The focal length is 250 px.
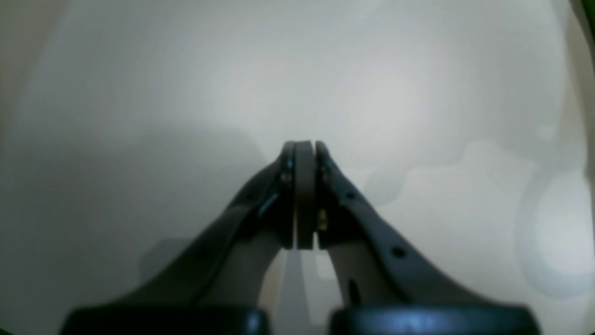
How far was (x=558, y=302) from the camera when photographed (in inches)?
5.06

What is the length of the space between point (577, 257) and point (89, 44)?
296mm

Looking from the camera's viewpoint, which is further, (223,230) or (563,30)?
(563,30)

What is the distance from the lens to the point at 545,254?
5.13 inches

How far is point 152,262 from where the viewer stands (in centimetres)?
13.9

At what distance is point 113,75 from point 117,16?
0.035 metres

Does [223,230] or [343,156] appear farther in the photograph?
[343,156]

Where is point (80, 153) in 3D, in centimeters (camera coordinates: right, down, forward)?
(-12.8, -1.0, 14.4)

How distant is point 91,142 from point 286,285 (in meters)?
0.138

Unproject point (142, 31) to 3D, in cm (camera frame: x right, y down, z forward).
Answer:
(-9.2, -8.0, 14.5)

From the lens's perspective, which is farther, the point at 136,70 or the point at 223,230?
the point at 136,70

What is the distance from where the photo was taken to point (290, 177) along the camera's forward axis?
0.096m

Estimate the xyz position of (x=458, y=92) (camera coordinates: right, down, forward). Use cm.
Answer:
(8.5, -4.2, 13.7)

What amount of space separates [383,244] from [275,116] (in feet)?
0.319

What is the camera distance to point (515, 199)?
132 millimetres

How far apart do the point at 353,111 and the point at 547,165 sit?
4.26 inches

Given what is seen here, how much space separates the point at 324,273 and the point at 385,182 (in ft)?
0.192

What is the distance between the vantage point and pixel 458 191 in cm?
13.4

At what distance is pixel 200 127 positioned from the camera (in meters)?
0.142

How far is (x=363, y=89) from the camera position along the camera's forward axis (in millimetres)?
139

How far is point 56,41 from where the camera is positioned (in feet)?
0.483
